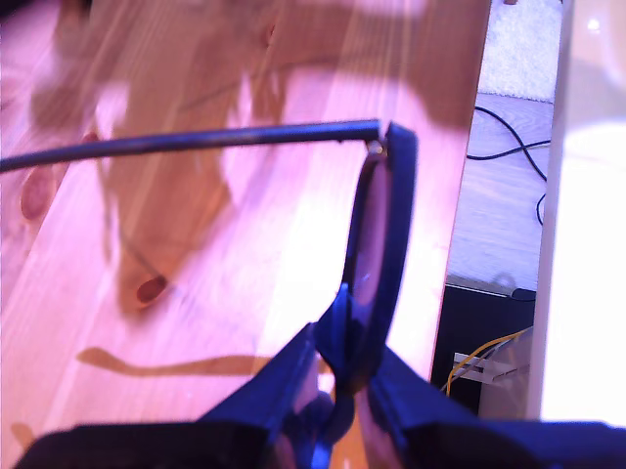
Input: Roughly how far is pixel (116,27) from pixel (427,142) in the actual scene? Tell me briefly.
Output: The distance is about 8.6 inches.
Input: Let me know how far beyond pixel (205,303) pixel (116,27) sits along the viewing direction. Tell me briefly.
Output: The gap is 2.4 inches.
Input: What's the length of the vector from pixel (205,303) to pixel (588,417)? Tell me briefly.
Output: Around 7.5 inches.
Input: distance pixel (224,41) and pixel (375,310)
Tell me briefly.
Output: Close to 10.2 inches.
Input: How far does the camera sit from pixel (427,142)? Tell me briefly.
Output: About 10.1 inches from the camera.
